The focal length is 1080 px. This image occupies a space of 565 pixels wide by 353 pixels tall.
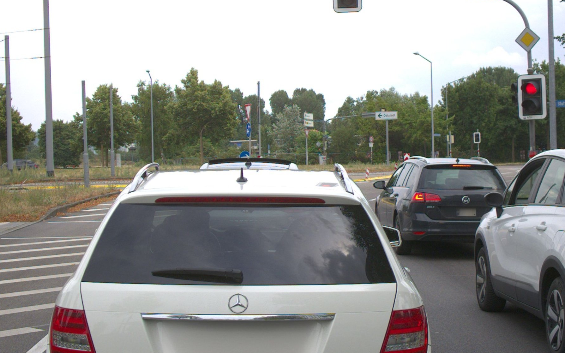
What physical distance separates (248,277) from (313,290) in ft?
0.89

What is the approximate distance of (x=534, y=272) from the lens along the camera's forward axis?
8.72 meters

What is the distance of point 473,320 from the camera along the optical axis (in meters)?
10.1

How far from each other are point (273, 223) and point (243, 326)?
437 mm

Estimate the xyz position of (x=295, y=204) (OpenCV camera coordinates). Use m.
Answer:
(0.05, 0.12, 4.54)

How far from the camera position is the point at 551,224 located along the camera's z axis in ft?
27.7

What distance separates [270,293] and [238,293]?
5.3 inches

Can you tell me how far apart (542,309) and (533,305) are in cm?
19

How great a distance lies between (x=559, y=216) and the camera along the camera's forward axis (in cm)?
820

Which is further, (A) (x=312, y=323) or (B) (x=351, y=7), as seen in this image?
(B) (x=351, y=7)

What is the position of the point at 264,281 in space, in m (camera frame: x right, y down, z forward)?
(-0.07, 0.42, 4.35)

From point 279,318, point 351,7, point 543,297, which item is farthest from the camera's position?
point 351,7

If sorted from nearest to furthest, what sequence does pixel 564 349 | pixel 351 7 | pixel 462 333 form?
1. pixel 564 349
2. pixel 462 333
3. pixel 351 7

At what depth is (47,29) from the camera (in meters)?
50.1

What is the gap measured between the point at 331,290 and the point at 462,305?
6.86m

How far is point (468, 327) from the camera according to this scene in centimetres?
965

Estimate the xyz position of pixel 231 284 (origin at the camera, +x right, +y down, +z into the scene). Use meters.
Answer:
(-0.20, 0.43, 4.31)

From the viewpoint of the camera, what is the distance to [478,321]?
32.5 ft

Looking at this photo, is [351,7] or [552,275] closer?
[552,275]

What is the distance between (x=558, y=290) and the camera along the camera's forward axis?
8111 mm

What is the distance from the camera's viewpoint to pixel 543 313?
8500 mm

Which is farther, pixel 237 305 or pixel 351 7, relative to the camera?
pixel 351 7

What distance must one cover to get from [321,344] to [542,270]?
4508mm
